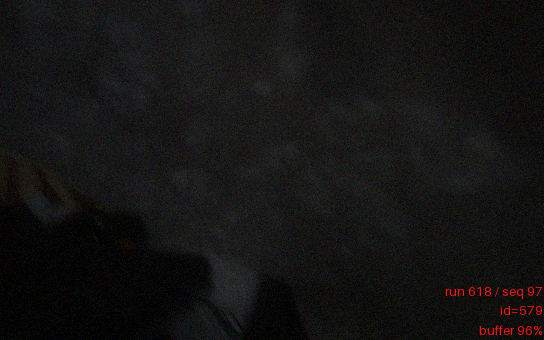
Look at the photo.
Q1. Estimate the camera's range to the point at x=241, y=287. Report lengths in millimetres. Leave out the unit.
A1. 105

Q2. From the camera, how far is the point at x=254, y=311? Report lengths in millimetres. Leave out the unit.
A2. 67

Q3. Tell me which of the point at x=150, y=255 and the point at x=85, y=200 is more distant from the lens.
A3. point at x=85, y=200

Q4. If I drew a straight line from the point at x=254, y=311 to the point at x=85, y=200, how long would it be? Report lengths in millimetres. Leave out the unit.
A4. 680

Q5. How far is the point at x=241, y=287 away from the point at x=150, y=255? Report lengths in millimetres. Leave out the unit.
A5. 54

